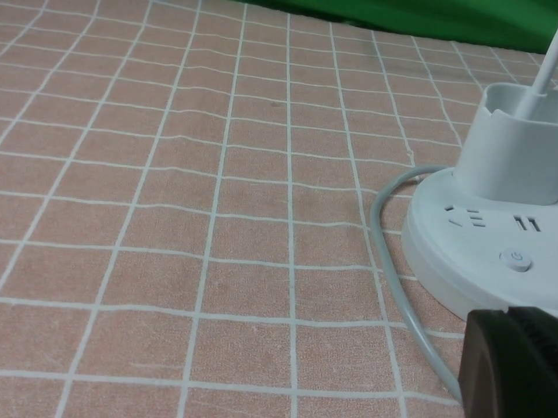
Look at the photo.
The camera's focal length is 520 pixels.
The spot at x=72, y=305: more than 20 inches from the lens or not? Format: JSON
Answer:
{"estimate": false}
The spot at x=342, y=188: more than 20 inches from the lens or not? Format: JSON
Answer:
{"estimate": false}
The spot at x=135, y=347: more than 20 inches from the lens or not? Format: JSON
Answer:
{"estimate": false}
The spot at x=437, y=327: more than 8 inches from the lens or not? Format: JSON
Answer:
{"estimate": true}
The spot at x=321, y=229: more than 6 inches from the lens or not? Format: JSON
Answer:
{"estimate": true}
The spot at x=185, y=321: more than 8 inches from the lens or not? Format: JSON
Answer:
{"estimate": true}
